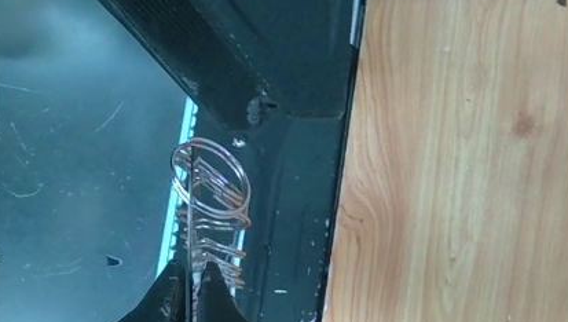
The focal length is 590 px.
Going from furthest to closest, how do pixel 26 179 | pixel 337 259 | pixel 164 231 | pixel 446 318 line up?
1. pixel 26 179
2. pixel 164 231
3. pixel 337 259
4. pixel 446 318

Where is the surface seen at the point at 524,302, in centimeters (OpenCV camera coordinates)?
(15.0, 8.9, 38.6)

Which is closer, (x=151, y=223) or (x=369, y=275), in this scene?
(x=369, y=275)

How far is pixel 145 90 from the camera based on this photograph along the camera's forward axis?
19.47 inches

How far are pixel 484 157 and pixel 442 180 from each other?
0.102ft

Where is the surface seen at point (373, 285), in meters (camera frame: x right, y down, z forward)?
(0.060, 0.086, 0.411)

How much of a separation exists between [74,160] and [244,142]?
6.13 inches

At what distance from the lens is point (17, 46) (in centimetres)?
54.5

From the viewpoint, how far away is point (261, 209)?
0.443 meters

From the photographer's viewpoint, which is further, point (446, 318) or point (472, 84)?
point (472, 84)

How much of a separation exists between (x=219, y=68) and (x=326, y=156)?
0.937 feet

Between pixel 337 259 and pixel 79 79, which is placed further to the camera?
pixel 79 79

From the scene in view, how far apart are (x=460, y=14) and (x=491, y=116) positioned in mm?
78

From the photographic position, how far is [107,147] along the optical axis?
1.614 ft

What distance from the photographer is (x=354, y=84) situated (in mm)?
454

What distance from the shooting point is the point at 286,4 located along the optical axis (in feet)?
0.360

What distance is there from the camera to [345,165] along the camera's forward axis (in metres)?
0.437

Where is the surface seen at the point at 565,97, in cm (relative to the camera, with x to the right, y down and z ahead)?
(18.2, -4.1, 40.9)

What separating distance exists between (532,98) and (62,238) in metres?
0.374

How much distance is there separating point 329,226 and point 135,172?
166 mm

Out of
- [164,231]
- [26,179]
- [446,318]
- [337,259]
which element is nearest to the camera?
[446,318]

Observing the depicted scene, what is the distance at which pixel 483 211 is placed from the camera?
0.405 metres

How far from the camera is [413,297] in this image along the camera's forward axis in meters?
0.403
